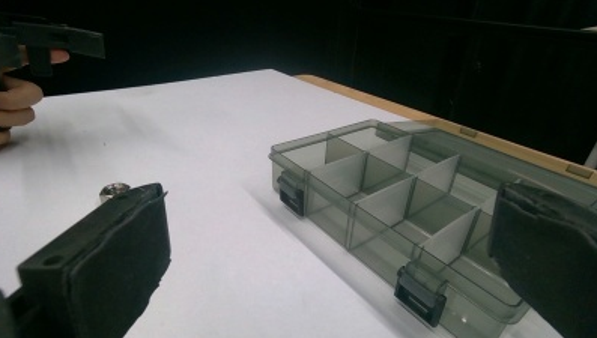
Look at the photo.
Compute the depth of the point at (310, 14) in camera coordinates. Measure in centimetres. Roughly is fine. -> 109 centimetres.
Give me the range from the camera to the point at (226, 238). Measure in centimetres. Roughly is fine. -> 23 centimetres.
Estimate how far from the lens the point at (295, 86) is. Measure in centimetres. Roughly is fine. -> 59 centimetres.
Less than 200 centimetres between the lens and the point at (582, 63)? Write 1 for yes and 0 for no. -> 1
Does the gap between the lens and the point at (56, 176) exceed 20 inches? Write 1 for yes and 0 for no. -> 0
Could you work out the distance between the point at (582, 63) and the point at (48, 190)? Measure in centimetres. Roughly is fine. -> 146 centimetres.
